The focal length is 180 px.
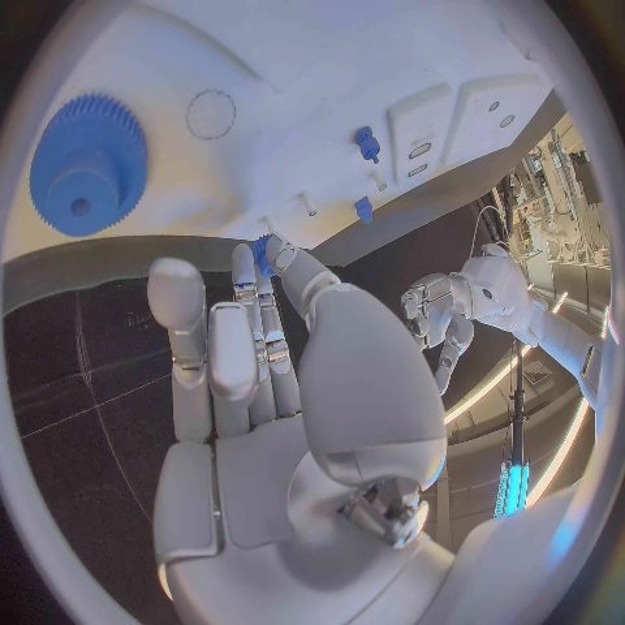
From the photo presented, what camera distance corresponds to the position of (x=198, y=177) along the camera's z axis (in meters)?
0.082

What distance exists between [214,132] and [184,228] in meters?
0.075

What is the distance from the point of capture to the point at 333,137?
0.097 metres

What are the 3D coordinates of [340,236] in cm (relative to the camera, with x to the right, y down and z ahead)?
(6.6, -11.8, 32.3)

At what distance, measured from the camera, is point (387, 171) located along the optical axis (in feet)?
0.508

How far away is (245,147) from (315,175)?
6.8cm

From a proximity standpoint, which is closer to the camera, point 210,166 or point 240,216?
point 210,166

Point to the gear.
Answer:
(87,164)

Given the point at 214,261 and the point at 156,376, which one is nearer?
the point at 214,261

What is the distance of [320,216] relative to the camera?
0.697ft

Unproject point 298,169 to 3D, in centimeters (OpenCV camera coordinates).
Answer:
(-0.6, -8.7, 11.7)

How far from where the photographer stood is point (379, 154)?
0.125 m

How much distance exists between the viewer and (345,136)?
9.8cm

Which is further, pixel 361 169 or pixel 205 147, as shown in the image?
pixel 361 169

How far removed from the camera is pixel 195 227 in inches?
4.77

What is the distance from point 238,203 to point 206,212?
26 mm

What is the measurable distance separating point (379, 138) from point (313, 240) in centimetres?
18.5

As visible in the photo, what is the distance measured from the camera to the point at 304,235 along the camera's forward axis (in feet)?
0.806
